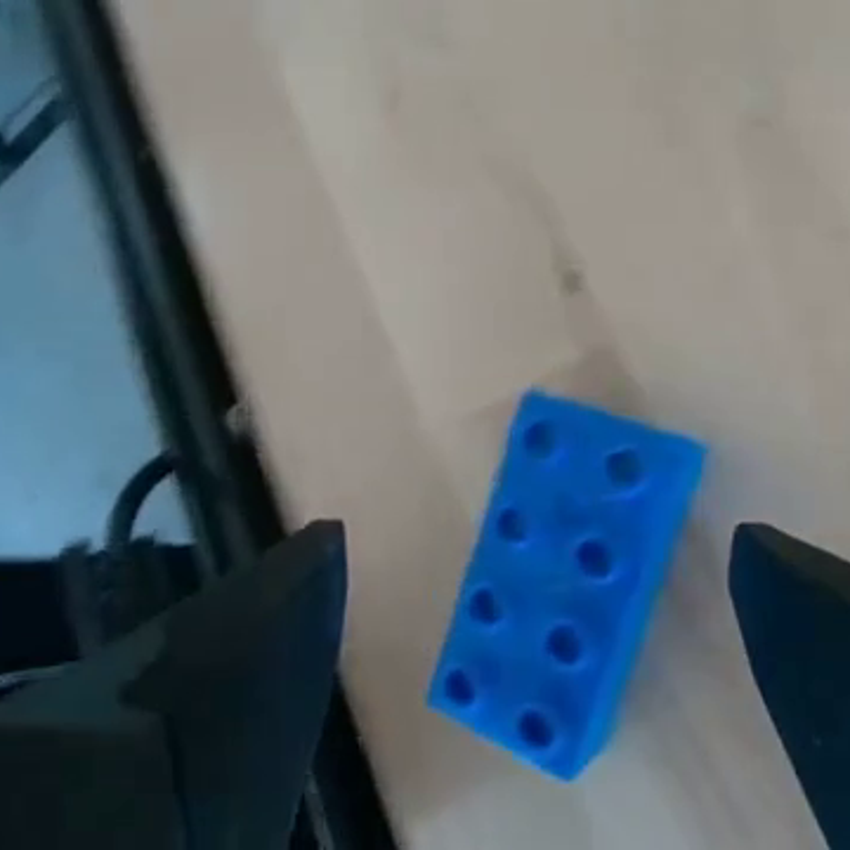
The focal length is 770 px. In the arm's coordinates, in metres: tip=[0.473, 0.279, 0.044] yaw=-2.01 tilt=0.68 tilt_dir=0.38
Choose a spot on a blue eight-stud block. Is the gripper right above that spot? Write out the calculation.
Blue eight-stud block: at (563, 586)
Going straight down, the gripper lands at: (611, 543)
Gap right in the picture: about -0.009 m
Gap up in the picture: about -0.009 m
Picture right, in the arm's axes = (cos(yaw), sin(yaw)) = (cos(-2.01), sin(-2.01)) = (-0.425, -0.905)
Picture up, in the arm's axes = (-sin(yaw), cos(yaw)) = (0.905, -0.425)
Move = gap right * picture right + gap up * picture up = -0.009 * (-0.425, -0.905) + (-0.009) * (0.905, -0.425) = (-0.004, 0.012) m
Goal = tip + move = (0.473, 0.279) + (-0.004, 0.012) = (0.469, 0.291) m
Distance to move = sqrt((-0.004)^2 + 0.012^2) = 0.013 m
Lined up (within 0.02 m)? 0.013 < 0.02, so yes
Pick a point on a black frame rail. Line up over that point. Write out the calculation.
Black frame rail: at (157, 282)
Going straight down, the gripper lands at: (611, 543)
Gap right in the picture: about -0.141 m
Gap up in the picture: about 0.069 m
Picture right, in the arm's axes = (cos(yaw), sin(yaw)) = (cos(-2.01), sin(-2.01)) = (-0.425, -0.905)
Picture up, in the arm's axes = (-sin(yaw), cos(yaw)) = (0.905, -0.425)
Move = gap right * picture right + gap up * picture up = -0.141 * (-0.425, -0.905) + 0.069 * (0.905, -0.425) = (0.122, 0.098) m
Goal = tip + move = (0.473, 0.279) + (0.122, 0.098) = (0.595, 0.377) m
Distance to move = sqrt(0.122^2 + 0.098^2) = 0.156 m
Lined up already (within 0.02 m)? 0.156 >= 0.02, so no
